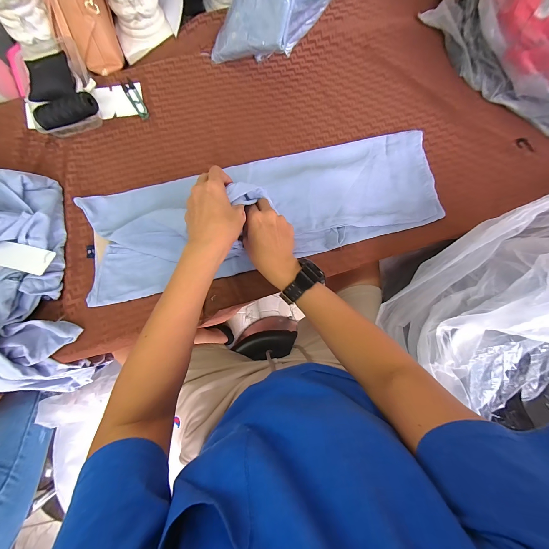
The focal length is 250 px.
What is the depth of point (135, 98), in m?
0.514
